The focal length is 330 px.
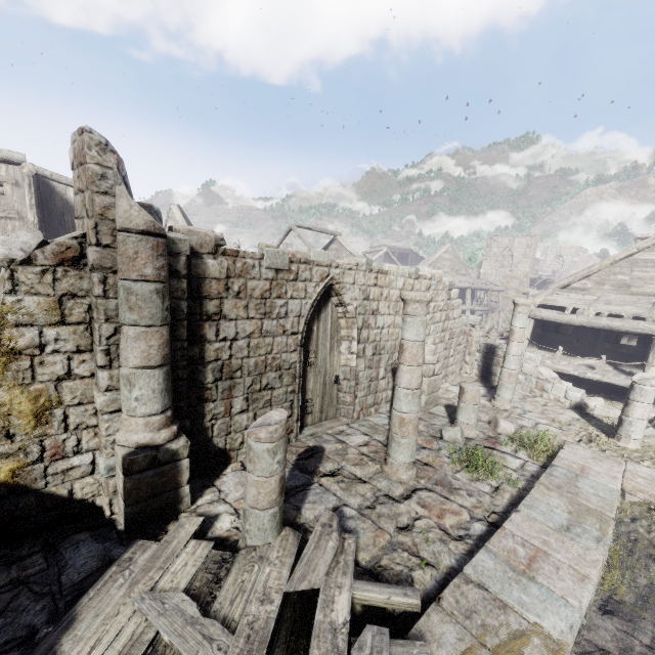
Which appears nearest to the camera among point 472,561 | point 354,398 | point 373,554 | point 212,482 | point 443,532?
point 472,561

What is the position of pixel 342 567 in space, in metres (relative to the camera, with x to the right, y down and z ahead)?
(0.19, 3.12, 4.25)

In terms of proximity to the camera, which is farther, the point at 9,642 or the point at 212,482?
the point at 212,482

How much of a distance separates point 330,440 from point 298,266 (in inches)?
176

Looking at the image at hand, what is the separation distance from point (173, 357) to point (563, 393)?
1408 centimetres

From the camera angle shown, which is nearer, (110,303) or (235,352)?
(110,303)

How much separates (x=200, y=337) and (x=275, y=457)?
9.41ft

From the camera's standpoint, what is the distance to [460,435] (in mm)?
8945

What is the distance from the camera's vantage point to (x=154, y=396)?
16.9 feet

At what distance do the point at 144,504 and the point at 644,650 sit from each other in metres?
7.26

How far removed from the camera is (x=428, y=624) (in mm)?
3791

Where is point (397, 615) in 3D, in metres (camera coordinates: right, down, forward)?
(0.90, 3.69, 4.20)

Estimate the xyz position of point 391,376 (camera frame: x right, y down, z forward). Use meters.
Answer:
(2.12, 1.61, 10.88)

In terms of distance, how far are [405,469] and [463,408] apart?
3391mm

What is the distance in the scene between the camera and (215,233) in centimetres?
620

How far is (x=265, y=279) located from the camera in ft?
22.6

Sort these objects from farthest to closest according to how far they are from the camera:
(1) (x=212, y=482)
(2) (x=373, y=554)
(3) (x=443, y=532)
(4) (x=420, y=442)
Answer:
(4) (x=420, y=442) > (1) (x=212, y=482) > (3) (x=443, y=532) > (2) (x=373, y=554)

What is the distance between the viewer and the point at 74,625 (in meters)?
3.55

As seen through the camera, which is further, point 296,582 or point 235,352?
point 235,352

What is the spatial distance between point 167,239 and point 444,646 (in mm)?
6374

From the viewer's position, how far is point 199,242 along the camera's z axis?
579 centimetres

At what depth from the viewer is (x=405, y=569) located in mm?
4859

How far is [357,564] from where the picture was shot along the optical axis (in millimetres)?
4906
